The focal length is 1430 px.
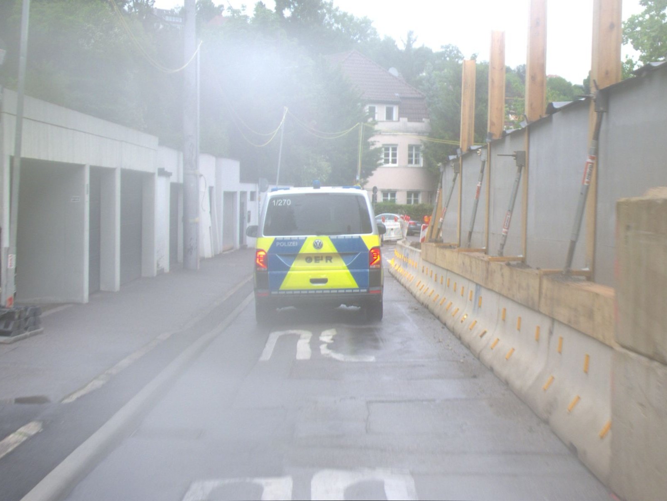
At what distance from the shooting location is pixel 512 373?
511 inches

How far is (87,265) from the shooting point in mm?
22818

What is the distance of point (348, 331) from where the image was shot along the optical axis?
17.5 metres

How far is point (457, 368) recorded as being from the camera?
13.7m

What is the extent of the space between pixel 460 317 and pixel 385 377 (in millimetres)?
6470

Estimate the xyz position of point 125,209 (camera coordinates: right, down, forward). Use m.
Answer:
(-3.80, -0.75, 26.14)

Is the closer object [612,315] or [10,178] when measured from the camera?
[612,315]

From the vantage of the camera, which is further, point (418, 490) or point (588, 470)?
point (588, 470)

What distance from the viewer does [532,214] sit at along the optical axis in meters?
16.6

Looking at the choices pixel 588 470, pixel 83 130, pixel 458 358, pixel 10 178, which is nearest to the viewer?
pixel 588 470

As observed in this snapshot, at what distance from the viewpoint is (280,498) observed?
24.8ft

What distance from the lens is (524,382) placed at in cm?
1240

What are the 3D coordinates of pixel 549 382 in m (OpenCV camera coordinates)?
(1.69, 1.02, 11.12)

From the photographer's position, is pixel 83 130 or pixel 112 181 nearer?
pixel 83 130

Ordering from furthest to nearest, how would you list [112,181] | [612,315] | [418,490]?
[112,181], [612,315], [418,490]

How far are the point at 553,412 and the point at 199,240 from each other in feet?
90.8

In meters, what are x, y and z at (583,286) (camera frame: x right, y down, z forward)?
(1.83, 0.26, 10.42)

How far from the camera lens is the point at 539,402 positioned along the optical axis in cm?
1118

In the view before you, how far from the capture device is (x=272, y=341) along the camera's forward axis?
1670 centimetres

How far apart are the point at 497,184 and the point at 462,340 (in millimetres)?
4279

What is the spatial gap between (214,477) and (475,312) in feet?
32.4

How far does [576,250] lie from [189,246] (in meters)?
28.2

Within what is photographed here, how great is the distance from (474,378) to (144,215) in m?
18.3
